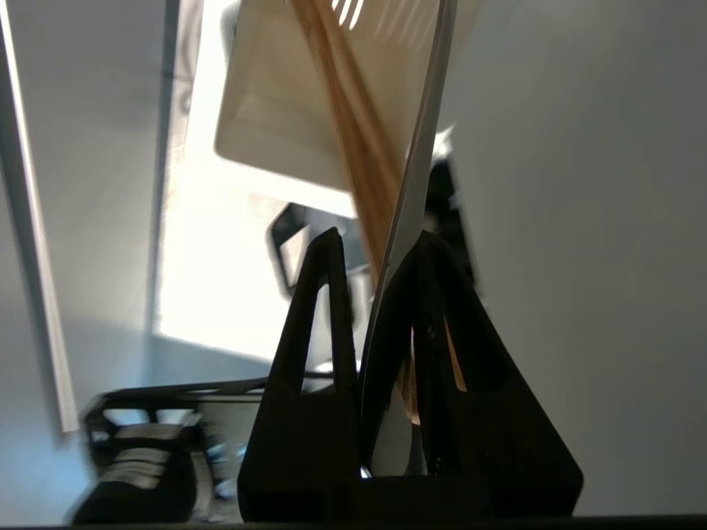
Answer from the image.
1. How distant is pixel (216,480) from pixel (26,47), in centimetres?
38.8 centimetres
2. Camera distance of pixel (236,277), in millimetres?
1092 millimetres
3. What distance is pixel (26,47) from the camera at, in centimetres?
34.1 centimetres
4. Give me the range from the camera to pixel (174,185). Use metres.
0.926 metres
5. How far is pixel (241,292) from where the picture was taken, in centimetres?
112.1 centimetres
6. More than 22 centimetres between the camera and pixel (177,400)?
yes
